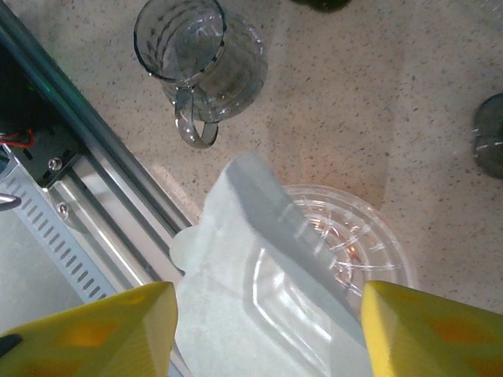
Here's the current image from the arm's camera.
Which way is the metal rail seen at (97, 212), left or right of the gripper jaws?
Left.

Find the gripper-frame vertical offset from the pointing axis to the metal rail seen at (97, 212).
0.133m down.

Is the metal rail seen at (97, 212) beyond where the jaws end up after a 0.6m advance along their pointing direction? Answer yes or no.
No.

